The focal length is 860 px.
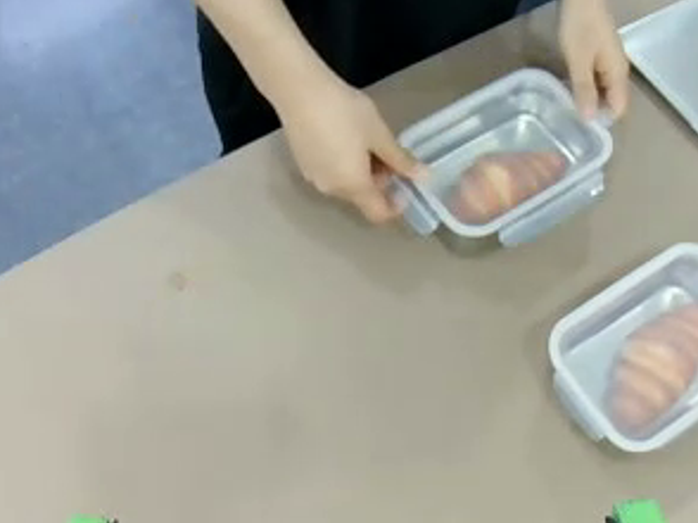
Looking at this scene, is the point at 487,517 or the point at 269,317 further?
the point at 269,317

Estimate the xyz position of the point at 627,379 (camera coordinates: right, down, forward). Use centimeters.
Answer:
(24.3, 10.1, 71.9)

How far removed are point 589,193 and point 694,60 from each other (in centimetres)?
25.1

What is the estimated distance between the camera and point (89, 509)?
702 mm

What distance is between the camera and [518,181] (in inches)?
31.15

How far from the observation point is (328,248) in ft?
2.675

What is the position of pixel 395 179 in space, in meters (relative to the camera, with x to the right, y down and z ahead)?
(0.043, -0.076, 0.797)

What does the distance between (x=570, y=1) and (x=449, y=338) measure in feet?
1.134

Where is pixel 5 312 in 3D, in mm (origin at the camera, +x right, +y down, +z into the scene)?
(-334, 48, 793)

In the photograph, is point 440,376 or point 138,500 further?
point 440,376

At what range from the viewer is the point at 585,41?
781 mm

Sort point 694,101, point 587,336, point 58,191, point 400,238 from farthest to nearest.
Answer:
point 58,191 → point 694,101 → point 400,238 → point 587,336

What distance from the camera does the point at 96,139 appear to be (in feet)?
6.522

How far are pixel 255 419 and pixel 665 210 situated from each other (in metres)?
0.452

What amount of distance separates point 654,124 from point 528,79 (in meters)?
0.158

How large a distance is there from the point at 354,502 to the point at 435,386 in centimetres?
12.5

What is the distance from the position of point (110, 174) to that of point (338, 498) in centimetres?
140.7

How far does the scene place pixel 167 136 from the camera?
198.1 cm

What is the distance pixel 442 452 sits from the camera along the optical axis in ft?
2.359

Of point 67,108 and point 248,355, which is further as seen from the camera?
point 67,108

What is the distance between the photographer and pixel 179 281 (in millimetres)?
799

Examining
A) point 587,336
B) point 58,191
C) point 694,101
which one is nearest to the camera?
point 587,336

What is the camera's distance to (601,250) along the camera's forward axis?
0.806 m
